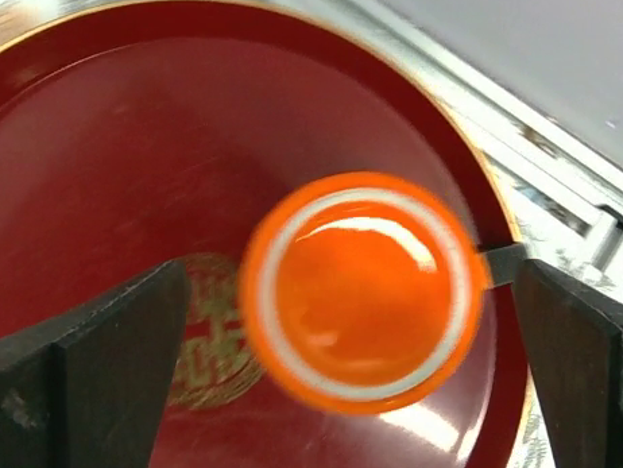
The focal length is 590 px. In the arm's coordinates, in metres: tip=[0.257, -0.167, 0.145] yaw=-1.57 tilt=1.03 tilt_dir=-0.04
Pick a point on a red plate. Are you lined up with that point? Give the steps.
Red plate: at (103, 154)
Spot straight below the gripper: (343, 277)
Offset right in the image: about -0.111 m
Offset up in the image: about 0.060 m
Image right, in the arm's axes = (cos(yaw), sin(yaw)) = (cos(-1.57), sin(-1.57)) = (0.001, -1.000)
Image up, in the arm's axes = (-sin(yaw), cos(yaw)) = (1.000, 0.001)
Move = offset right * image right + offset up * image up = -0.111 * (0.001, -1.000) + 0.060 * (1.000, 0.001) = (0.060, 0.111) m
Target = tip + move = (0.257, -0.167) + (0.060, 0.111) = (0.317, -0.056) m
Length of the move = sqrt(0.060^2 + 0.111^2) = 0.126 m
Lined up (within 0.02 m)? 0.126 >= 0.02, so no
